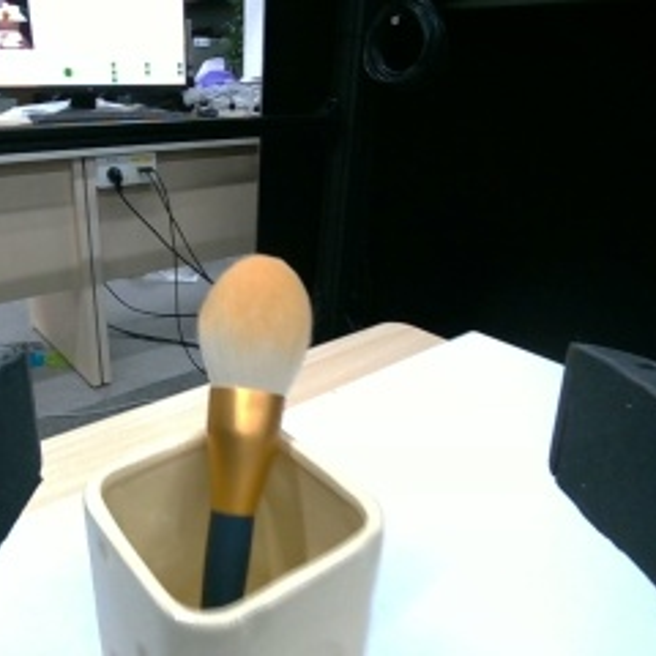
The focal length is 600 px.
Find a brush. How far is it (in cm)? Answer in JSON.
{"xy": [255, 323], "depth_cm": 22.2}
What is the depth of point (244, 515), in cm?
21.6
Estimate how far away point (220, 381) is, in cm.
22.4
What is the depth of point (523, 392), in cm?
48.8
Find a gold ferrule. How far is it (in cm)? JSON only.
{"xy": [247, 408], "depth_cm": 22.0}
